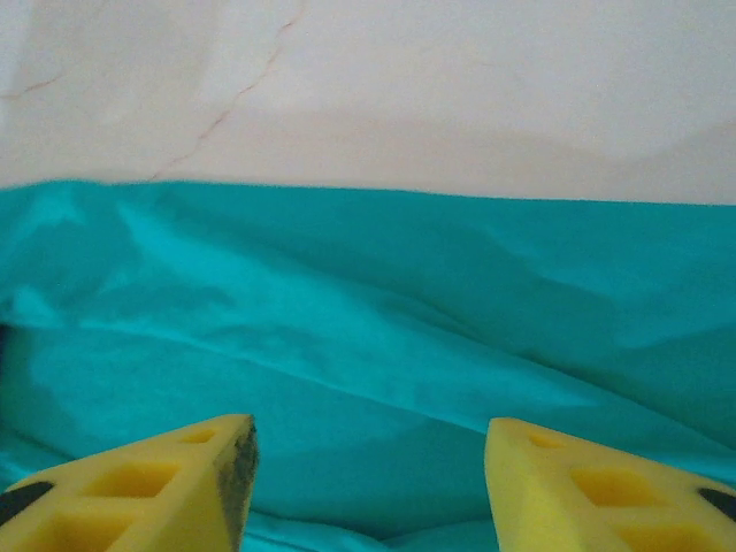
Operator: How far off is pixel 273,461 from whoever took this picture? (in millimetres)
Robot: 196 millimeters
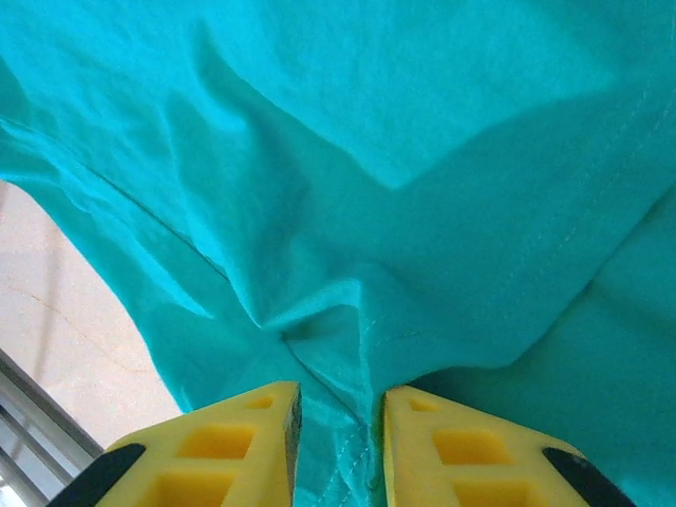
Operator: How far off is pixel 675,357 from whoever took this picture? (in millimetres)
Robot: 102 millimeters
